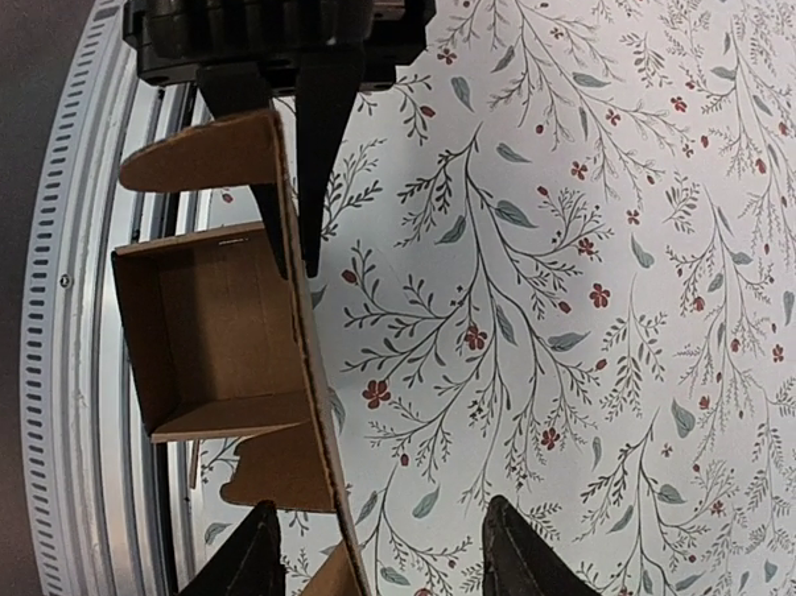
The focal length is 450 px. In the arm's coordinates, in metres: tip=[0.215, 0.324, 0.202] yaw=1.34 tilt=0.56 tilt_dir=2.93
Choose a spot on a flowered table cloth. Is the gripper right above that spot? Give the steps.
Flowered table cloth: at (553, 288)
Where the gripper would land: (384, 409)
Gap right in the image ≈ 0.119 m
Gap up in the image ≈ 0.076 m
Image right, in the arm's axes = (cos(yaw), sin(yaw)) = (cos(1.34), sin(1.34)) = (0.229, 0.973)
Image up, in the arm's axes = (-sin(yaw), cos(yaw)) = (-0.973, 0.229)
Move = gap right × image right + gap up × image up = 0.119 × (0.229, 0.973) + 0.076 × (-0.973, 0.229) = (-0.047, 0.133) m
New position = tip + move = (0.215, 0.324) + (-0.047, 0.133) = (0.168, 0.457) m
Length of the move = √((-0.047)² + 0.133²) = 0.141 m
Lined up (within 0.02 m)? 0.141 ≥ 0.02, so no
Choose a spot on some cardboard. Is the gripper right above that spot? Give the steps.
Cardboard: at (219, 331)
Where the gripper would land: (384, 409)
Gap right in the image ≈ -0.100 m
Gap up in the image ≈ 0.051 m
Image right, in the arm's axes = (cos(yaw), sin(yaw)) = (cos(1.34), sin(1.34)) = (0.229, 0.973)
Image up, in the arm's axes = (-sin(yaw), cos(yaw)) = (-0.973, 0.229)
Move = gap right × image right + gap up × image up = -0.100 × (0.229, 0.973) + 0.051 × (-0.973, 0.229) = (-0.073, -0.086) m
New position = tip + move = (0.215, 0.324) + (-0.073, -0.086) = (0.142, 0.238) m
Length of the move = √((-0.073)² + (-0.086)²) = 0.113 m
Lined up (within 0.02 m)? 0.113 ≥ 0.02, so no
